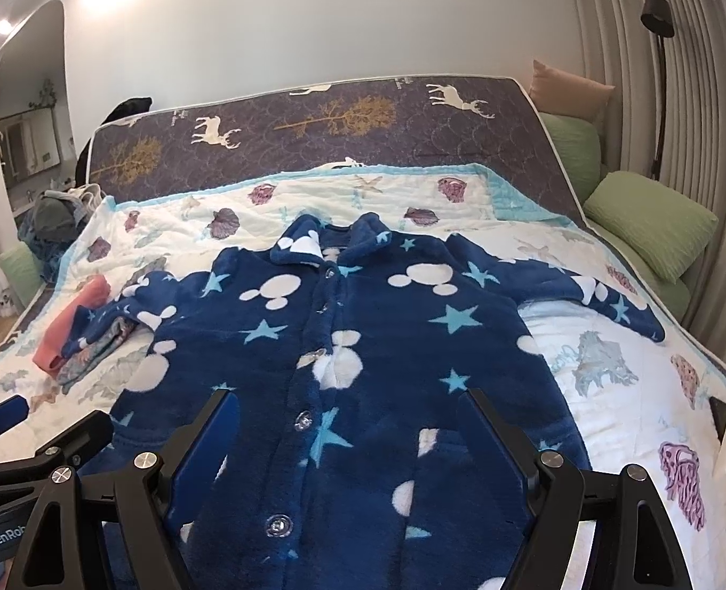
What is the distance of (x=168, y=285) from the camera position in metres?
0.444

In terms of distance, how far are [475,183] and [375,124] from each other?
0.410 m

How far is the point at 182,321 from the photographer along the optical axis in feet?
1.235

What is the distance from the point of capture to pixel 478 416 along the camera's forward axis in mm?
90

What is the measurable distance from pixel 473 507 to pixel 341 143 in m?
1.066

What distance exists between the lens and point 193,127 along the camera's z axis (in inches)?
41.67

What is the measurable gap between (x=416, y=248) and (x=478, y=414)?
0.408 metres

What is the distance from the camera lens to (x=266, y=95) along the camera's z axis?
110.8 cm

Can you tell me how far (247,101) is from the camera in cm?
110.2

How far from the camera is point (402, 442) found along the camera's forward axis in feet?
0.688

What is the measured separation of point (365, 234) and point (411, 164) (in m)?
0.586

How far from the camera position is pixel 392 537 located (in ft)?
0.497

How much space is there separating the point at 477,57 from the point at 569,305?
124.3cm

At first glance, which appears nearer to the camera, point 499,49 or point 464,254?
point 464,254

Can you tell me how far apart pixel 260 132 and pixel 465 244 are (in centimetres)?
94.5

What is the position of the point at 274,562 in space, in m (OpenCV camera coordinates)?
(-0.047, 0.145, 0.130)

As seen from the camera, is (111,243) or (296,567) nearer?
(296,567)

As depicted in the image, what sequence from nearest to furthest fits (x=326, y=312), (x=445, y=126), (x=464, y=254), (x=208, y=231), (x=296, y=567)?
(x=296, y=567), (x=326, y=312), (x=464, y=254), (x=208, y=231), (x=445, y=126)

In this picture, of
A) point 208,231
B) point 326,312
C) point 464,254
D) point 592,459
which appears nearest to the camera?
point 592,459

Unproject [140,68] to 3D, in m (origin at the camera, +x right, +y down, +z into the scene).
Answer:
(-0.999, -1.054, 0.974)

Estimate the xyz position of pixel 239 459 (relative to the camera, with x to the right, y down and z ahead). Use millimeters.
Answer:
(-85, 114, 197)

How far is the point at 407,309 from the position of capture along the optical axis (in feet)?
1.179

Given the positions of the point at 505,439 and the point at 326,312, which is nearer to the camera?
the point at 505,439
